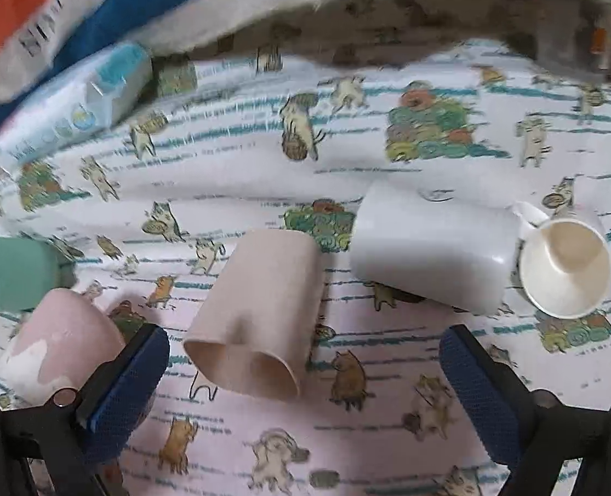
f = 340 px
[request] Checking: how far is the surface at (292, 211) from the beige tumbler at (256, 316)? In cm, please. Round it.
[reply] 14 centimetres.
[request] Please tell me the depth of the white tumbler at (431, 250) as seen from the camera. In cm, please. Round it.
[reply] 21 centimetres.
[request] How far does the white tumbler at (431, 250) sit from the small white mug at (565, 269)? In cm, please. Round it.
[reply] 17 centimetres.
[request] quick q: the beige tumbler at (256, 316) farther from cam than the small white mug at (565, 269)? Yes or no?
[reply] No.
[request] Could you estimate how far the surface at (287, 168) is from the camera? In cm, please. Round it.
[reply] 27 centimetres.
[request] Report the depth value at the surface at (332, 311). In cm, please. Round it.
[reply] 26 centimetres.
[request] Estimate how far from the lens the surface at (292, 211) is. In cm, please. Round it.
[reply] 30 centimetres.
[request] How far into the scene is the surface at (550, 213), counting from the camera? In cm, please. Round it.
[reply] 27 centimetres.
